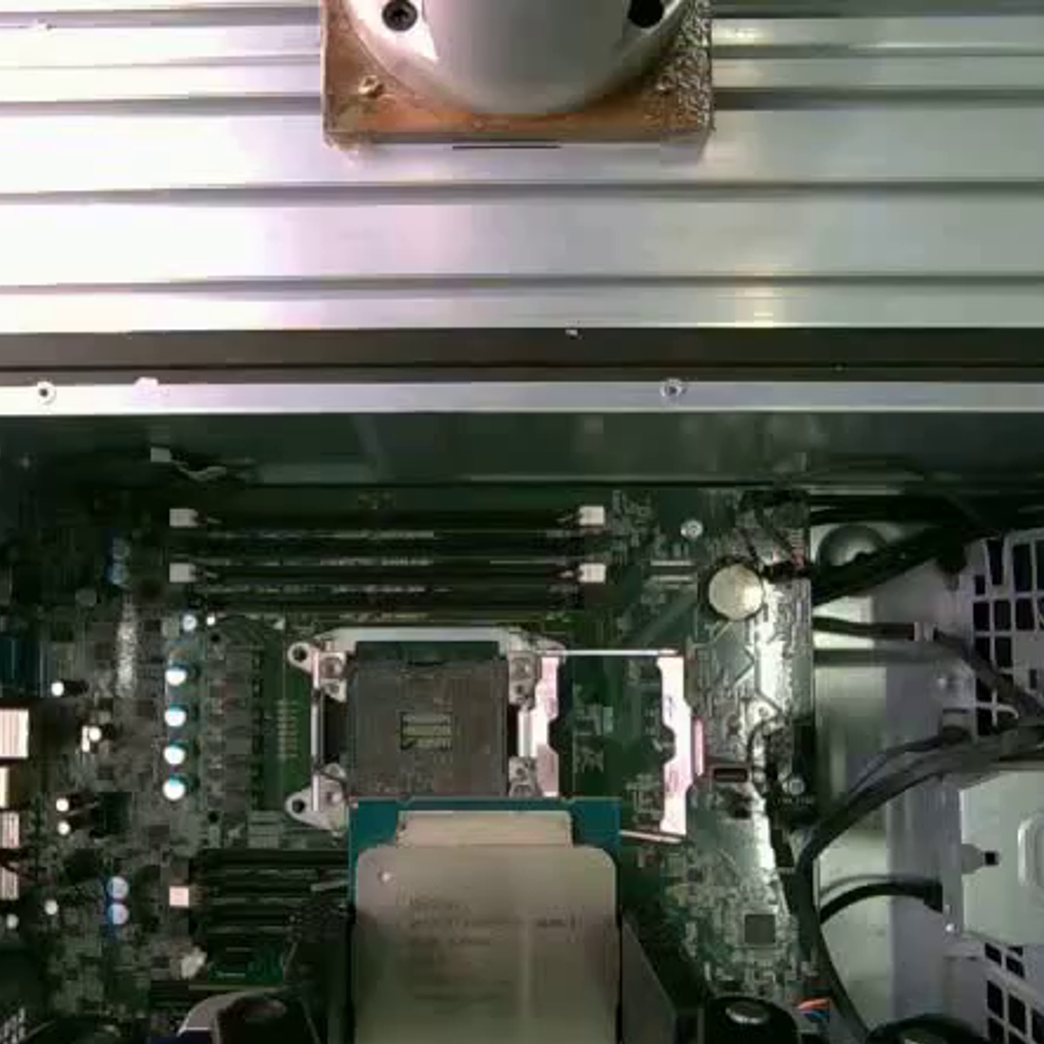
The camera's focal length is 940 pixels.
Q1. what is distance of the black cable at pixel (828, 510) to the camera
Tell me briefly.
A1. The black cable at pixel (828, 510) lies at roughly 36.4 cm from the camera.

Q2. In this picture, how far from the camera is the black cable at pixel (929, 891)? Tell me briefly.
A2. Measured from the camera, the black cable at pixel (929, 891) is 34.5 cm away.

